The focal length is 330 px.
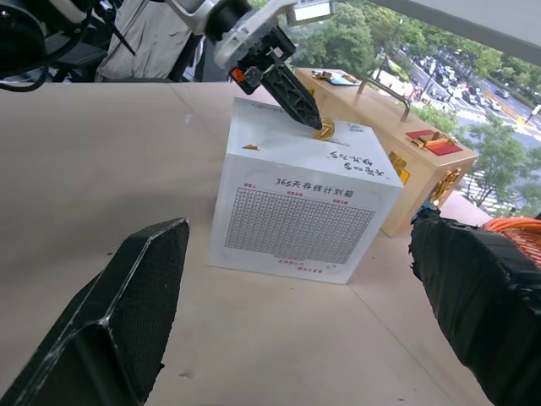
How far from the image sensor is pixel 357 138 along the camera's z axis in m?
0.359

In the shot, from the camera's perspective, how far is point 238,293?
34.4cm

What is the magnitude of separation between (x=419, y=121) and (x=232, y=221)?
1.138 feet

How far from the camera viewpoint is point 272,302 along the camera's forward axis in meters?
0.347

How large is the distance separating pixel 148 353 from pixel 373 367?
0.999ft

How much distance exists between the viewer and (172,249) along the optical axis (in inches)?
3.52

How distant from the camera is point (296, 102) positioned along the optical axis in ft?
1.040

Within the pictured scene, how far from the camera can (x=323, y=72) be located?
54.6 cm

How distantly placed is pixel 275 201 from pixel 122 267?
9.51 inches

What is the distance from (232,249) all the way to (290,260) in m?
0.063

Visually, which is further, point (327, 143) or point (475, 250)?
point (327, 143)

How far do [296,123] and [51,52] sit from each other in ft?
0.802

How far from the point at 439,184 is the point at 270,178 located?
0.875 feet

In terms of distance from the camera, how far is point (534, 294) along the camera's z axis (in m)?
0.060

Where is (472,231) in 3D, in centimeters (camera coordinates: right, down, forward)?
(4.9, 0.7, 7.7)

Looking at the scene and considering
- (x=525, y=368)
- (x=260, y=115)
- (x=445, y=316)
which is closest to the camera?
(x=525, y=368)

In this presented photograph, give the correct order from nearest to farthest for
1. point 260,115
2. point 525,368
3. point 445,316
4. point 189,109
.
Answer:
point 525,368 < point 445,316 < point 260,115 < point 189,109

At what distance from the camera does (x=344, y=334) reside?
1.114 ft

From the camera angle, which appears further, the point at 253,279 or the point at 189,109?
the point at 189,109

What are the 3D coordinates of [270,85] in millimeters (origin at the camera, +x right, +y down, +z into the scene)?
(4, -109, 309)

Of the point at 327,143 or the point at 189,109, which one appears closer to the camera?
the point at 327,143

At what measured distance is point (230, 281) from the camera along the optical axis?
352 millimetres

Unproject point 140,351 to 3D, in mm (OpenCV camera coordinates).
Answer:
(-26, 31, 69)
